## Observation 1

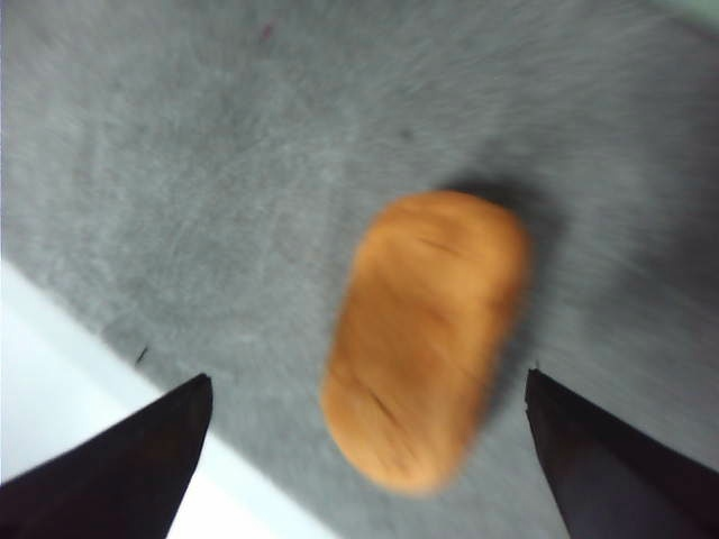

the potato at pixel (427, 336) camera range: 13.0 centimetres
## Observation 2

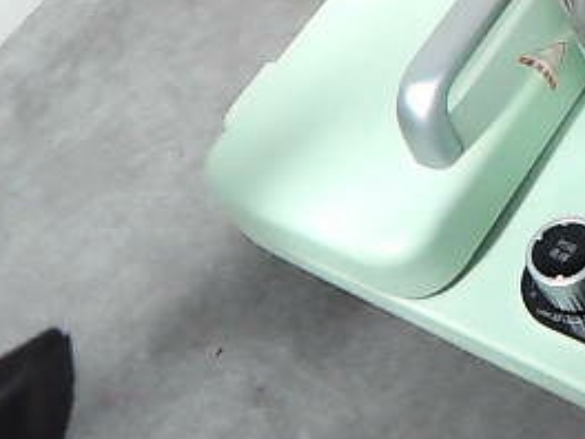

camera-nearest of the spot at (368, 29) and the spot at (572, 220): The spot at (572, 220)
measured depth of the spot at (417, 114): 41.8 centimetres
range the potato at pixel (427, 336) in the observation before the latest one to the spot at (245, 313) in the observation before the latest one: 9.1 centimetres
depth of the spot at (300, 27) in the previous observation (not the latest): 18.3 centimetres
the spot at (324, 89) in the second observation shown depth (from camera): 50.8 centimetres
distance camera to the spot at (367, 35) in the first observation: 17.6 centimetres
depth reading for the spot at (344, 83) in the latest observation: 50.2 centimetres
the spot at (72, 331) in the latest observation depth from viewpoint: 64.8 centimetres
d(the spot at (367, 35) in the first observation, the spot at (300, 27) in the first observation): 2.6 centimetres
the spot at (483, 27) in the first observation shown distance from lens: 16.6 centimetres
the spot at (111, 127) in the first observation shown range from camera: 20.6 centimetres
